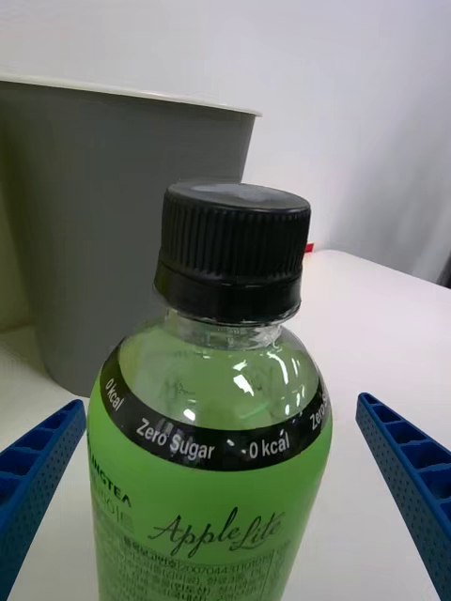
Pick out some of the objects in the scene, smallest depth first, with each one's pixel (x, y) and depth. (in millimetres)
1. gray trash bin: [85, 174]; 216 mm
2. red object: [309, 247]; 721 mm

